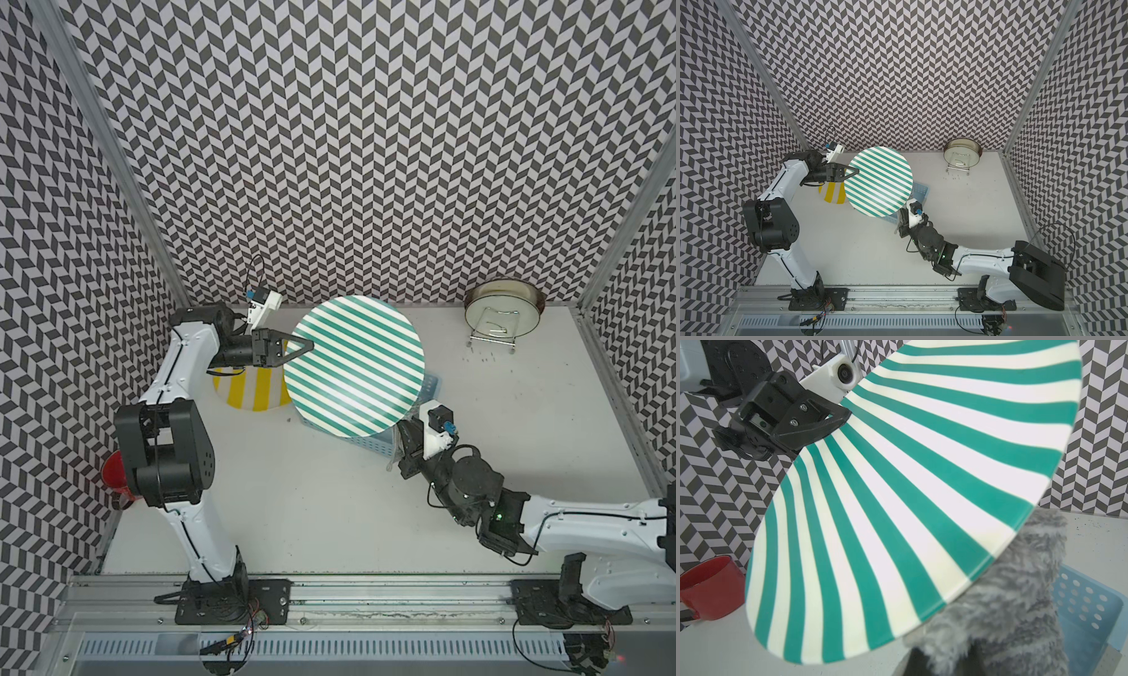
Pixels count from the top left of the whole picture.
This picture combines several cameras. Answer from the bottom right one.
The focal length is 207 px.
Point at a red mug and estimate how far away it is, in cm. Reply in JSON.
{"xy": [707, 587], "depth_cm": 38.1}
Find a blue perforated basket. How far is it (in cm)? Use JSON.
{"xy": [1085, 606], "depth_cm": 26.3}
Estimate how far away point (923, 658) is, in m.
0.062
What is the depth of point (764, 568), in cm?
13.4
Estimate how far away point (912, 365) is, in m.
0.178
